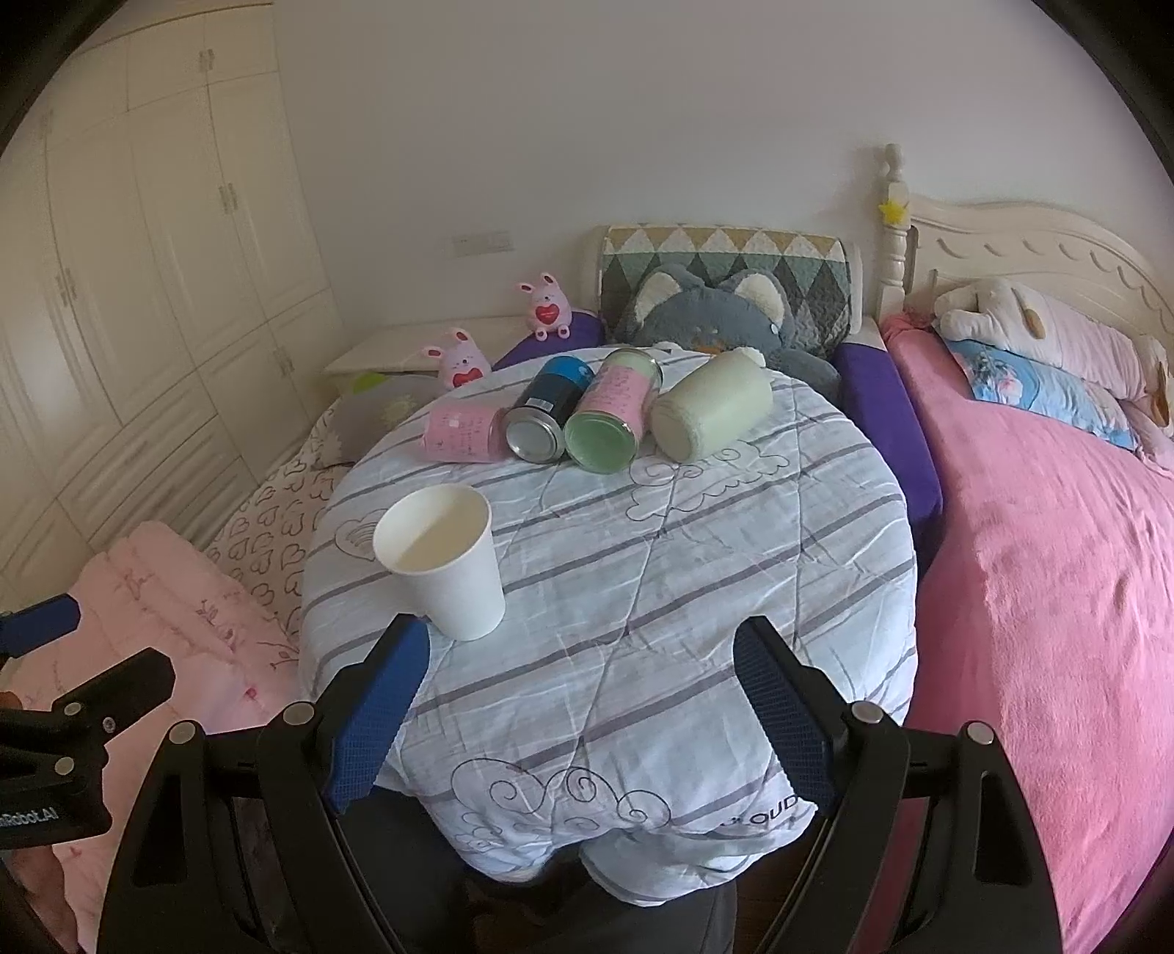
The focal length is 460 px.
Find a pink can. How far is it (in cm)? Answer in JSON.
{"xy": [462, 432], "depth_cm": 40.5}
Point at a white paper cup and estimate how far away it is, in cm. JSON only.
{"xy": [434, 541], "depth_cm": 27.4}
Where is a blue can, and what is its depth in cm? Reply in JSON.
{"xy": [548, 402], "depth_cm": 40.1}
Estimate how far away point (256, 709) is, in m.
0.520
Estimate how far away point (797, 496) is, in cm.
34.2
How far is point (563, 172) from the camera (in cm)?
110.8
